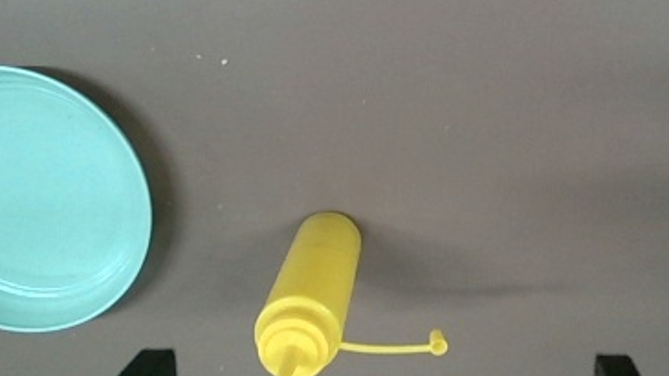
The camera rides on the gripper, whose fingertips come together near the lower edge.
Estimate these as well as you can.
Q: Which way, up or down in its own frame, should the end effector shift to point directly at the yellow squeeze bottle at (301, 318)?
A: down
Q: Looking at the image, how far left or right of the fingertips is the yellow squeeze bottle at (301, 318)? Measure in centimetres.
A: 6.1 to the left
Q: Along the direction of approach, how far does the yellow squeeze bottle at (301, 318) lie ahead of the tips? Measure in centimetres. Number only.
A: 20.9
